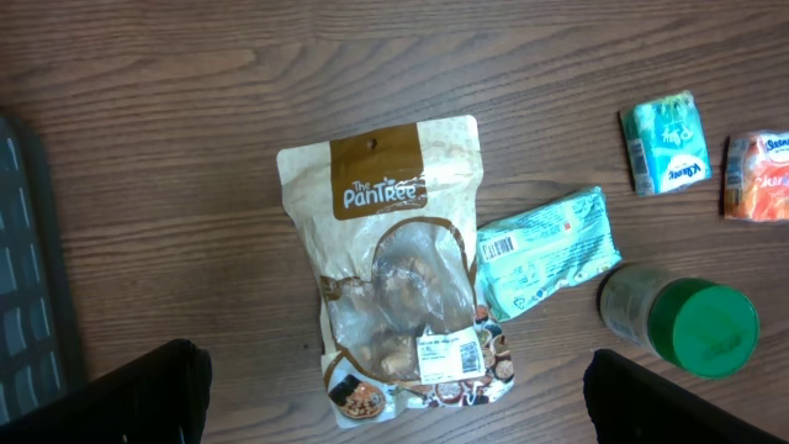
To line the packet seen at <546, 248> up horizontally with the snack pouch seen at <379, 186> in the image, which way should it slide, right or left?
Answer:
left
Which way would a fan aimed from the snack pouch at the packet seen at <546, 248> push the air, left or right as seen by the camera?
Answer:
right
